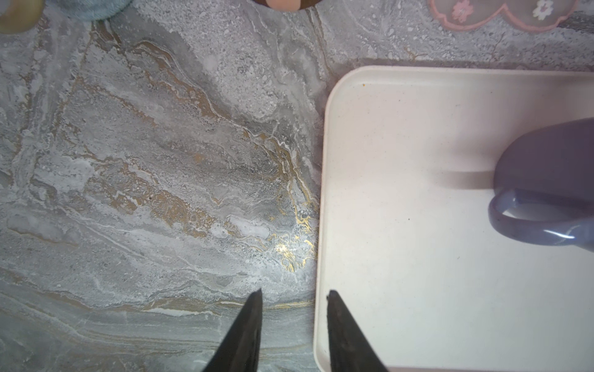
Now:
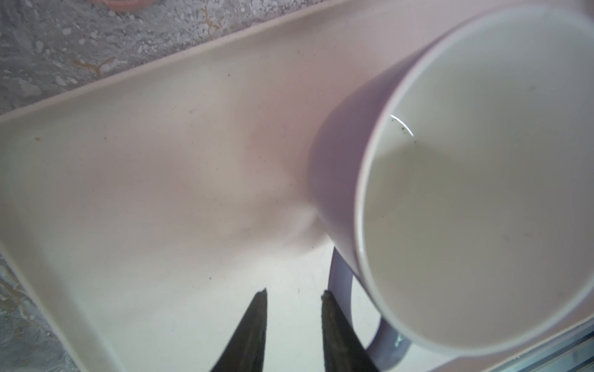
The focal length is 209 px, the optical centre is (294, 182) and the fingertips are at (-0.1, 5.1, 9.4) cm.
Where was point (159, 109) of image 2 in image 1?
[439, 96]
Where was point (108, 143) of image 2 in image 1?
[399, 104]
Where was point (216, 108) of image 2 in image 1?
[472, 110]
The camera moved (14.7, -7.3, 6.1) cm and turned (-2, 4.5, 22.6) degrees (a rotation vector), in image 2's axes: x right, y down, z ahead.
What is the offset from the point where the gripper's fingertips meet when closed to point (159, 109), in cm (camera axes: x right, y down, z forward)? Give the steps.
In image 1: (439, 96)
Lens distortion: small
Corrected for the turn = (439, 96) rotated by (2, -4.5, -22.6) degrees = (375, 46)
Parallax in x = 375 − 159 = 216 px
Pixels from centre = 375 − 294 = 81 px
Depth = (focal length × move right − pixels from centre × move ahead) / parallax = (209 × 14.7 − 81 × 6.1) / 216 = (3072.3 − 494.1) / 216 = 2578.2 / 216 = 11.9 cm
Right of the camera ≈ -7.7 cm
Down from the camera ≈ -3.9 cm
From the fingertips = (right, down, depth) − fingertips = (-7.7, -3.9, 11.9) − (-0.1, 5.1, 9.4) = (-7.6, -9.0, 2.5) cm
Would closing now pinch that exact spot? no
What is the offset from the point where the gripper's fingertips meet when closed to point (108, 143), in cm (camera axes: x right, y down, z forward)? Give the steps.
In image 1: (399, 104)
Lens distortion: small
Corrected for the turn = (399, 104) rotated by (2, -4.5, -22.6) degrees = (343, 67)
Parallax in x = 343 − 108 = 235 px
Pixels from centre = 343 − 294 = 49 px
Depth = (focal length × move right − pixels from centre × move ahead) / parallax = (209 × 14.7 − 49 × 6.1) / 235 = (3072.3 − 298.9) / 235 = 2773.4 / 235 = 11.8 cm
Right of the camera = (x − centre x) × depth / focal length = (108 − 294) × 11.8 / 209 = -10.5 cm
Down from the camera = (y − centre y) × depth / focal length = (143 − 182) × 11.8 / 209 = -2.2 cm
From the fingertips = (right, down, depth) − fingertips = (-10.5, -2.2, 11.8) − (-0.1, 5.1, 9.4) = (-10.4, -7.3, 2.4) cm
Would closing now pinch that exact spot? no
